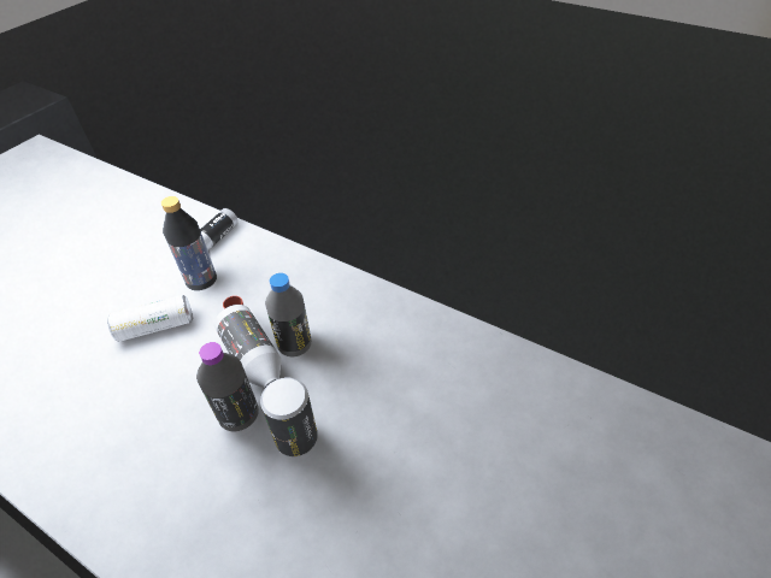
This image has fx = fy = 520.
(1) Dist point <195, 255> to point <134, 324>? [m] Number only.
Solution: 0.16
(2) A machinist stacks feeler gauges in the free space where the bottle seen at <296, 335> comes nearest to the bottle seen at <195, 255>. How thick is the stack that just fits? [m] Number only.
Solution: 0.20
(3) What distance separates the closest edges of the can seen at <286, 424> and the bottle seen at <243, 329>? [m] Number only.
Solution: 0.04
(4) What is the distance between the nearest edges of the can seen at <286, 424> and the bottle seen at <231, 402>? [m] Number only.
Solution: 0.04
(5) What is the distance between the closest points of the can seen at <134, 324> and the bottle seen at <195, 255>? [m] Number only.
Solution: 0.04
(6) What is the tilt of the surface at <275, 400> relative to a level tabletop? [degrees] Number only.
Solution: 0
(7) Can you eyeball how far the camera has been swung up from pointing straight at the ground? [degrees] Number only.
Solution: 43
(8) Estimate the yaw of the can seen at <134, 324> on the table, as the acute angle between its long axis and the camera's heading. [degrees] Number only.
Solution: 71
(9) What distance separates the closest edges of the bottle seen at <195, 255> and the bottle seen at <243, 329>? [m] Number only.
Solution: 0.13
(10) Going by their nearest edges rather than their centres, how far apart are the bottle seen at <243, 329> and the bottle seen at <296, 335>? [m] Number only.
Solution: 0.01
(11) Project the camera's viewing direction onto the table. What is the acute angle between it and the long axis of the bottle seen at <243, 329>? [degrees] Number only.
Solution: 33
